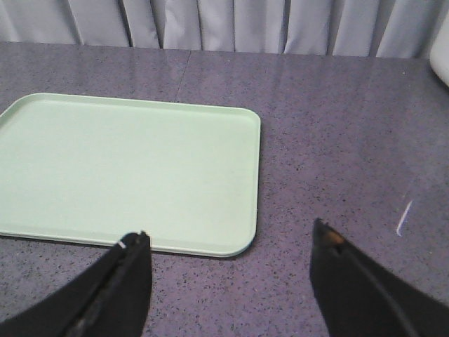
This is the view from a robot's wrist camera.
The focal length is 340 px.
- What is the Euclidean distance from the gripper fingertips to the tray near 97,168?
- around 35.8 centimeters
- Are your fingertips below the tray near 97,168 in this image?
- yes
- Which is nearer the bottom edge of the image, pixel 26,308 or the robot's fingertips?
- pixel 26,308
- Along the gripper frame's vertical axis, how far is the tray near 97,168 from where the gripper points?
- 9.2 centimeters down
